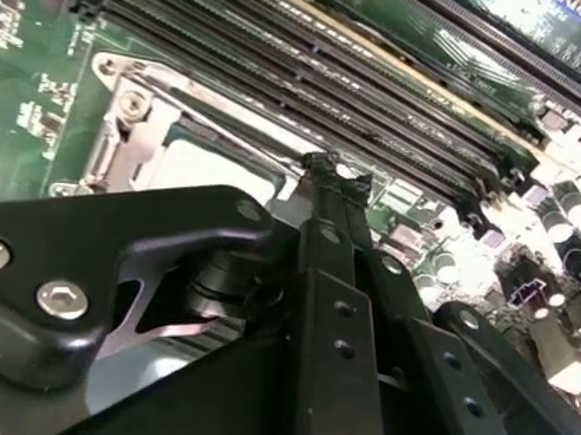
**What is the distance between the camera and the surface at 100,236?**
approx. 8.5 cm

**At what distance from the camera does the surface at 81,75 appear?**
approx. 17.6 cm

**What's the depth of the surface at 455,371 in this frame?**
approx. 8.7 cm

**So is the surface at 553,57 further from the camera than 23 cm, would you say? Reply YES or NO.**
NO

